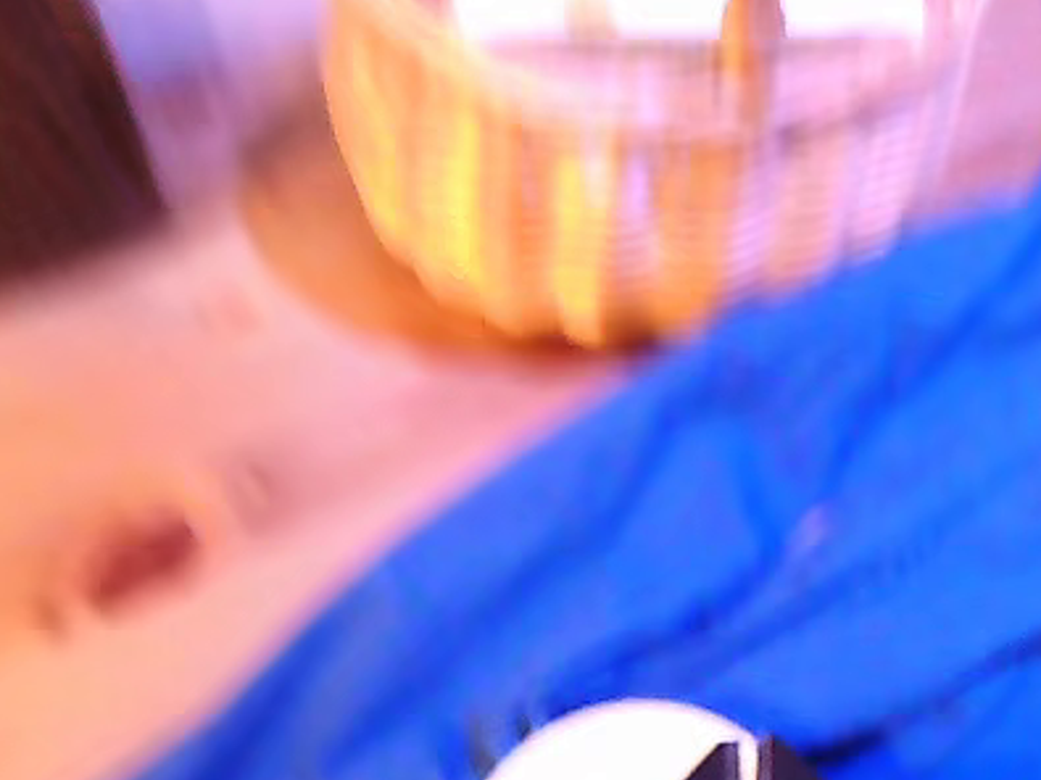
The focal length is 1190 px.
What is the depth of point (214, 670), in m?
0.36
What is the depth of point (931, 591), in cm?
34.7
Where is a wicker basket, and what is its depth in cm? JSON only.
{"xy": [589, 193], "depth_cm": 35.3}
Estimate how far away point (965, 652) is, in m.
0.33
